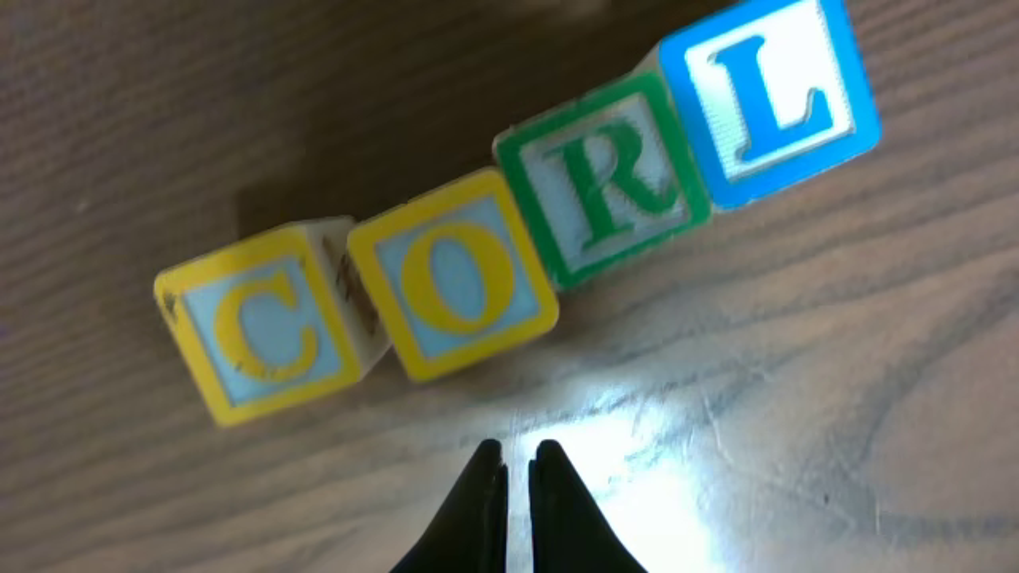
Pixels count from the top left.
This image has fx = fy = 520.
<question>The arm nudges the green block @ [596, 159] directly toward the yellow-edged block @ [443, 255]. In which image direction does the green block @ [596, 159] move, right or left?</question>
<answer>left</answer>
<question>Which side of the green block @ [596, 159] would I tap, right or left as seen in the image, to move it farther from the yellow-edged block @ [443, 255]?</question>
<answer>left</answer>
